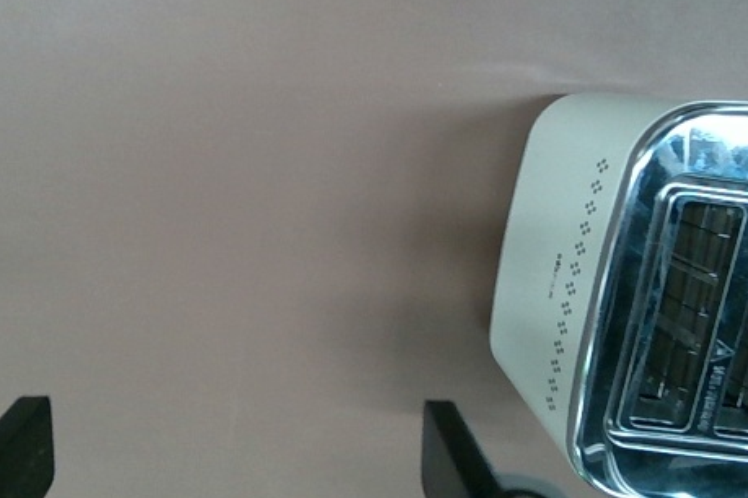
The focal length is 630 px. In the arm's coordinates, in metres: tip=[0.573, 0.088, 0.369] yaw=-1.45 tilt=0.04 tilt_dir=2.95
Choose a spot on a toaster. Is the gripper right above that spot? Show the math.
Toaster: at (664, 297)
Spot straight below the gripper: (272, 189)
Offset right in the image ≈ 0.242 m
Offset up in the image ≈ -0.046 m
Image right, in the arm's axes = (cos(yaw), sin(yaw)) = (cos(-1.45), sin(-1.45)) = (0.121, -0.993)
Image up, in the arm's axes = (-sin(yaw), cos(yaw)) = (0.993, 0.121)
Move = offset right × image right + offset up × image up = 0.242 × (0.121, -0.993) + (-0.046) × (0.993, 0.121) = (-0.016, -0.246) m
Target = tip + move = (0.573, 0.088) + (-0.016, -0.246) = (0.557, -0.158) m
Distance to move = √((-0.016)² + (-0.246)²) = 0.247 m
Lined up (within 0.02 m)? 0.247 ≥ 0.02, so no
